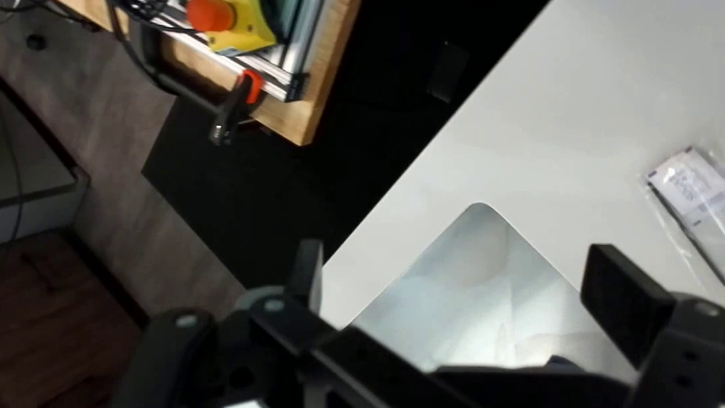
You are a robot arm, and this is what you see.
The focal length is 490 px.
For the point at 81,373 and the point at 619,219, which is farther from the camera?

The point at 81,373

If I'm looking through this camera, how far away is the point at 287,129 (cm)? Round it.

67 cm

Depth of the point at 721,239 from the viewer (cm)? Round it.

46 cm

